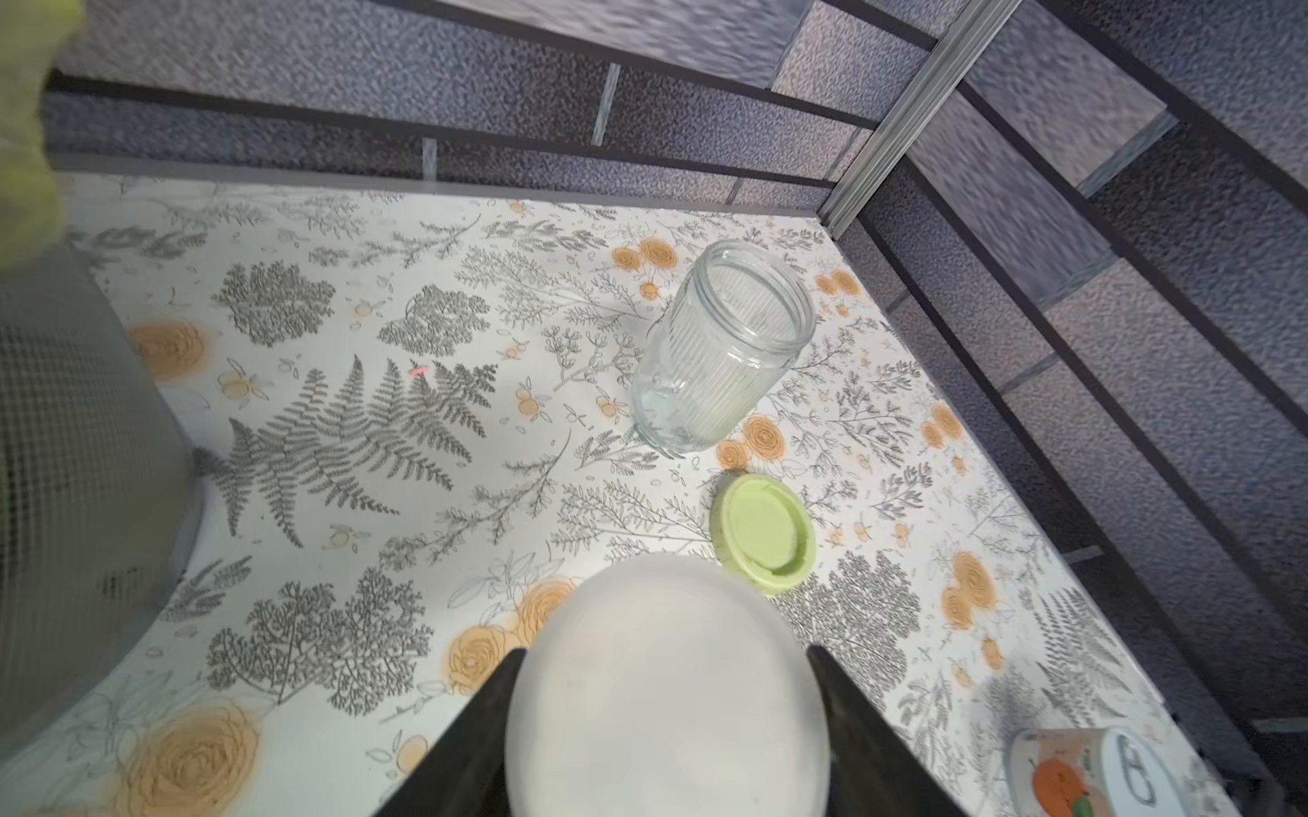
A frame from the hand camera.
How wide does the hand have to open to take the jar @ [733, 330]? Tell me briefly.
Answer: Width-wise, the jar @ [733, 330] comes in at 0.074 m.
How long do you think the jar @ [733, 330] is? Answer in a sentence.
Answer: The true length of the jar @ [733, 330], not its pixel size, is 0.143 m.
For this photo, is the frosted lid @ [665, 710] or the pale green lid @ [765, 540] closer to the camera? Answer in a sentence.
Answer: Between the pale green lid @ [765, 540] and the frosted lid @ [665, 710], the nearer to the camera turns out to be the frosted lid.
